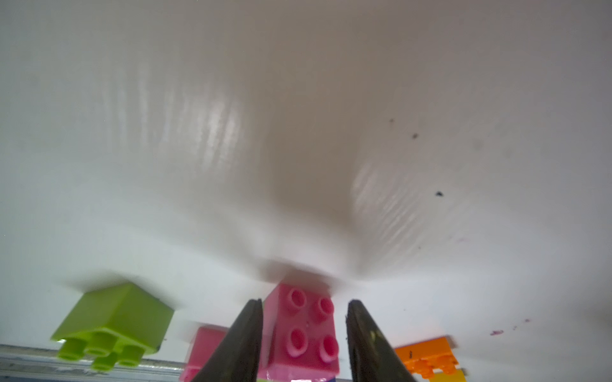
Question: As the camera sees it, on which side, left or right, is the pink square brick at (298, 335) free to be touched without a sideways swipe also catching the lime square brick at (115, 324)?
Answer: right

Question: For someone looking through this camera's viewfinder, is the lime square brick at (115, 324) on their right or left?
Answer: left

